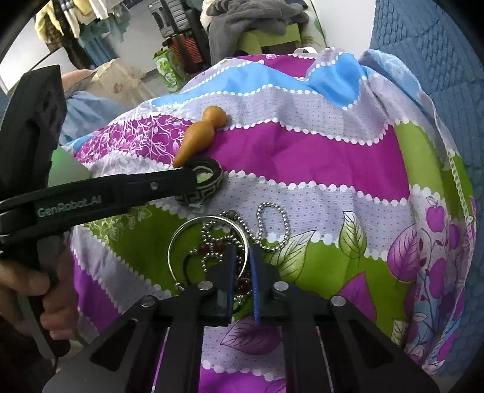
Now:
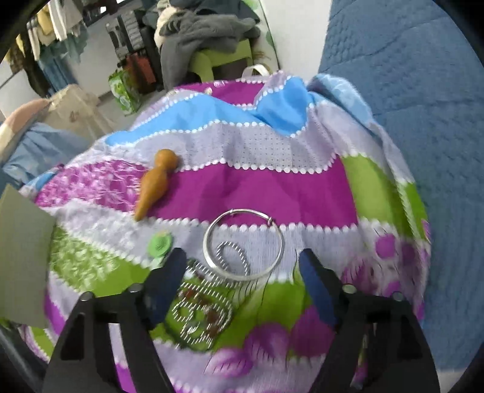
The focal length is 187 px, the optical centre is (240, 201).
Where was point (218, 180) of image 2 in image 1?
[269, 139]
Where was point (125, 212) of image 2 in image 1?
[167, 164]
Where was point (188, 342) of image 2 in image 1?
hidden
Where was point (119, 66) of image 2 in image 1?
[164, 45]
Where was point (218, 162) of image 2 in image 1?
[271, 120]
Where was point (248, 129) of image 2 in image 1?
[301, 96]
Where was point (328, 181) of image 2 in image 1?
[378, 153]
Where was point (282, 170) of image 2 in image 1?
[333, 138]
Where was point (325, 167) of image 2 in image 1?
[376, 140]
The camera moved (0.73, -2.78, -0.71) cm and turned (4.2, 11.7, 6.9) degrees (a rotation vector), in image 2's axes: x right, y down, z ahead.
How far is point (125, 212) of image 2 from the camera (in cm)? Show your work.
Same point in image 1: (167, 164)
Lens distortion: too large to triangulate
Depth by eye ≈ 17.8 cm
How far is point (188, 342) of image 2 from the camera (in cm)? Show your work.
Same point in image 1: hidden, so can't triangulate
Depth by eye ≈ 11.2 cm
